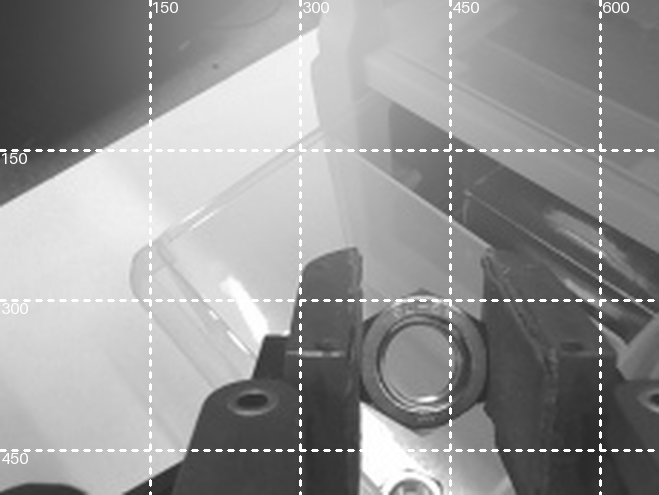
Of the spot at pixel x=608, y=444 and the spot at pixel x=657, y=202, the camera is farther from the spot at pixel x=657, y=202.
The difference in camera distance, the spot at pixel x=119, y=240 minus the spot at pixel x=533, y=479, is 0.26m.
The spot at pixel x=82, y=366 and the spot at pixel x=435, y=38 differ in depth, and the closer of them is the spot at pixel x=435, y=38.
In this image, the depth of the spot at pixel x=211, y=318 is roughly 0.16m.
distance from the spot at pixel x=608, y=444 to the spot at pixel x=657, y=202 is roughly 0.10m
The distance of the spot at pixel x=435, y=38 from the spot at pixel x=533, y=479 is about 0.14m.
